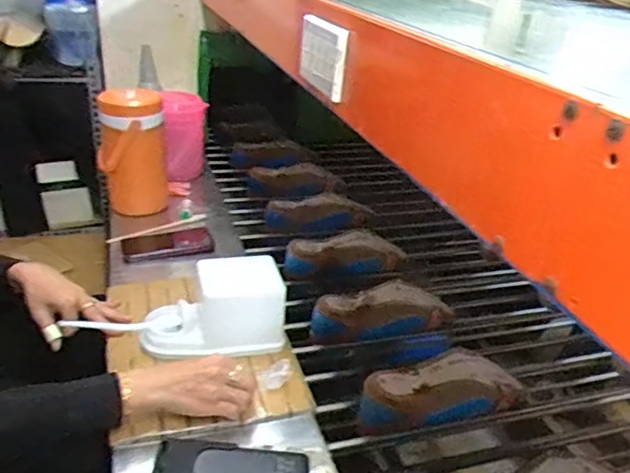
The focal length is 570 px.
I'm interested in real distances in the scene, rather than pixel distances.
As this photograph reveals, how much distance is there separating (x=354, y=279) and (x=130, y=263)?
1.347ft

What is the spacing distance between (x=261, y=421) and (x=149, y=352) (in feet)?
0.601

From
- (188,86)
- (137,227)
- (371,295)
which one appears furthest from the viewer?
(188,86)

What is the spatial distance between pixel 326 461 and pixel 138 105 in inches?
27.10

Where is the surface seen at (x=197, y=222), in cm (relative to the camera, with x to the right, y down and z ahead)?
(-23.1, -2.8, 112.3)

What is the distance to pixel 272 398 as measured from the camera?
0.732m

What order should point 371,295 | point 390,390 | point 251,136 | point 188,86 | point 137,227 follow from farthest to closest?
1. point 251,136
2. point 188,86
3. point 137,227
4. point 371,295
5. point 390,390

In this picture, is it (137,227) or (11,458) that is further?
(137,227)

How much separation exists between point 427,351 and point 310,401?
0.911 feet

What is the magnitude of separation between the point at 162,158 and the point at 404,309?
0.571 m

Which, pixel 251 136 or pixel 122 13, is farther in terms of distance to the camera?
pixel 251 136

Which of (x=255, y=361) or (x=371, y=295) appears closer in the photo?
(x=255, y=361)

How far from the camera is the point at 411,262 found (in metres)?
1.165

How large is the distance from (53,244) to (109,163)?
0.435 meters

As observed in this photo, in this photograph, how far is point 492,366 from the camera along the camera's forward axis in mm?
863

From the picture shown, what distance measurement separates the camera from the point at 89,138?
135.8cm

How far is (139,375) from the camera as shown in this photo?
0.647 meters

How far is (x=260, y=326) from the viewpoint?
0.780m

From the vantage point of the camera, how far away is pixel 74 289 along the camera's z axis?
81.0 centimetres

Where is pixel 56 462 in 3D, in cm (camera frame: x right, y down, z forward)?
(-28.7, 25.2, 63.7)

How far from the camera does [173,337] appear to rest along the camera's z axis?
0.768 metres

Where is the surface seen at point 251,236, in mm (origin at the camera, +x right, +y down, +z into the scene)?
(-128, 1, 1146)

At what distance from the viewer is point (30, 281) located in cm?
79.5
